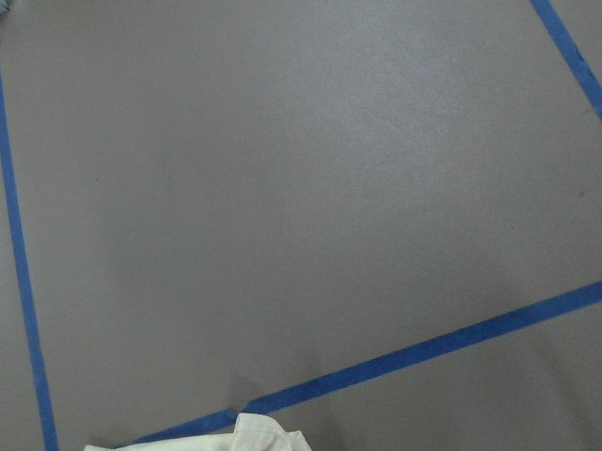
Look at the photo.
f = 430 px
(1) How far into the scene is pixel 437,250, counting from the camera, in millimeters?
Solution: Approximately 256mm.
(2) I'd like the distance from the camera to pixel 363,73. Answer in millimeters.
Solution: Approximately 293mm.
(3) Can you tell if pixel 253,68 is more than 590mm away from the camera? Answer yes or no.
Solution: No.
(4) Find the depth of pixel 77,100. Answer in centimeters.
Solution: Approximately 34.4cm.
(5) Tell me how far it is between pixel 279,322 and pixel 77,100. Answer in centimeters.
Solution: Approximately 24.1cm.
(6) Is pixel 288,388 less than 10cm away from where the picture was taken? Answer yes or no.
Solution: No.
